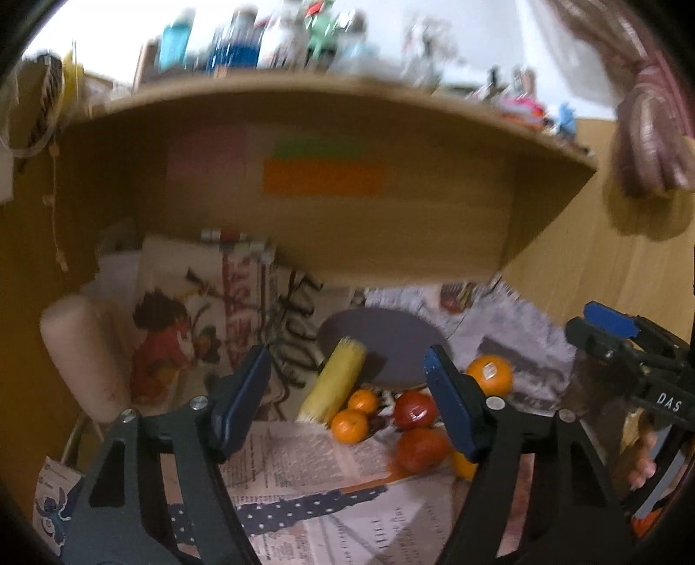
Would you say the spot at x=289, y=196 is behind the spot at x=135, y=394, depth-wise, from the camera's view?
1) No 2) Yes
2) Yes
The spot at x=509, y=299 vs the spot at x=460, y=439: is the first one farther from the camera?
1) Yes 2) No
1) Yes
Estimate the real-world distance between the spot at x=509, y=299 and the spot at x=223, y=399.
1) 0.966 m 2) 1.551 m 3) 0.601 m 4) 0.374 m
3) 0.601 m
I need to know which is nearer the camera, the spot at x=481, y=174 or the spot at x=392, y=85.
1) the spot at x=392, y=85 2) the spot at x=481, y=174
1) the spot at x=392, y=85
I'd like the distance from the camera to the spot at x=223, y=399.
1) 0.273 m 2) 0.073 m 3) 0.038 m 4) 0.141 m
2) 0.073 m
